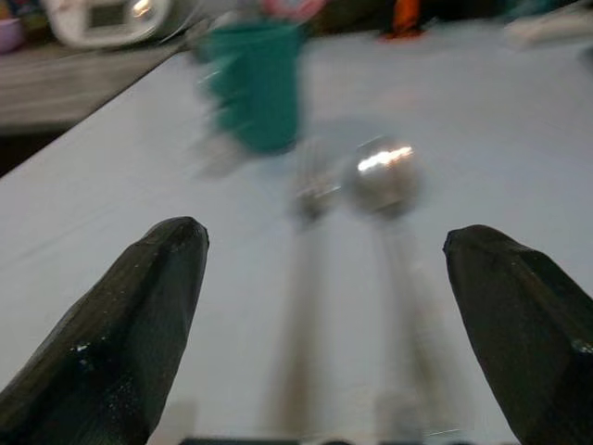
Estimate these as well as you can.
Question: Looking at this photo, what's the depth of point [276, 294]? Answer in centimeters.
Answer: 20.0 cm

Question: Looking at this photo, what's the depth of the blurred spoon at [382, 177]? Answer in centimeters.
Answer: 24.0 cm

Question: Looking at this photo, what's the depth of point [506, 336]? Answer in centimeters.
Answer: 7.5 cm

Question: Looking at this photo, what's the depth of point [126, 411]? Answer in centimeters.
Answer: 6.3 cm

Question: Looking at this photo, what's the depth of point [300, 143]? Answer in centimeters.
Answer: 34.7 cm

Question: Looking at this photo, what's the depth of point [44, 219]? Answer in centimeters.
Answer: 29.1 cm

